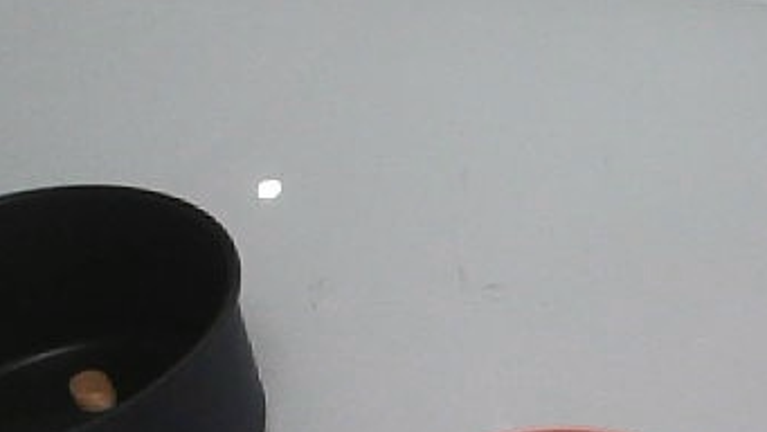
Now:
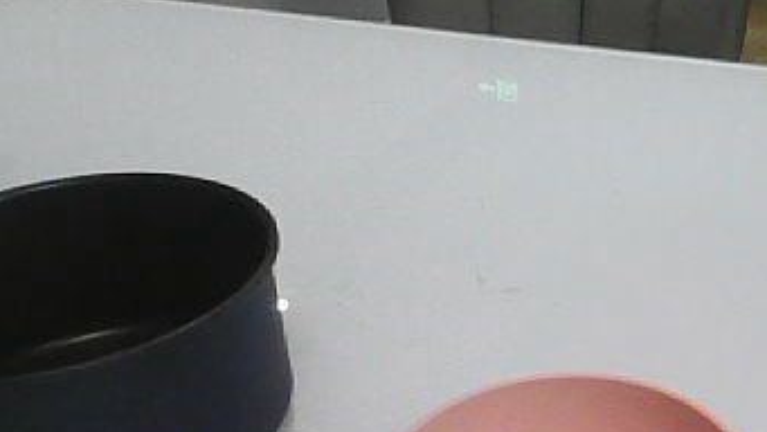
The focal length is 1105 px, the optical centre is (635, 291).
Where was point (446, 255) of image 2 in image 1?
[427, 240]
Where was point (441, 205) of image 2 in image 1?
[421, 178]
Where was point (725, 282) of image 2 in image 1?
[719, 270]
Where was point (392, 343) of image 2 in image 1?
[371, 351]
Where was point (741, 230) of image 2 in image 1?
[736, 205]
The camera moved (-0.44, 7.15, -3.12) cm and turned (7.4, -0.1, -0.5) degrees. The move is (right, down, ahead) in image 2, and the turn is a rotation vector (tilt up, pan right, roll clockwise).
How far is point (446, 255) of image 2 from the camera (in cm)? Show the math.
Same point in image 1: (427, 240)
Lens distortion: small
Corrected for the turn = (427, 240) rotated by (-7.4, 0.1, 0.5) degrees = (428, 381)
Disparity in y = 381 - 255 = 126 px
Pixels from centre = 381 - 291 = 90 px
Depth = (focal length * move down - pixels from centre * move ahead) / disparity = (1105 * 7.15 - 90 * (-3.12)) / 126 = (7900.75 - (-280.8)) / 126 = 8181.55 / 126 = 64.9 cm
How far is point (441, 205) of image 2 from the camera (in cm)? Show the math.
Same point in image 1: (421, 178)
Lens distortion: small
Corrected for the turn = (421, 178) rotated by (-7.4, 0.1, 0.5) degrees = (424, 319)
Disparity in y = 319 - 205 = 114 px
Pixels from centre = 319 - 291 = 28 px
Depth = (focal length * move down - pixels from centre * move ahead) / disparity = (1105 * 7.15 - 28 * (-3.12)) / 114 = (7900.75 - (-87.36)) / 114 = 7988.11 / 114 = 70.1 cm
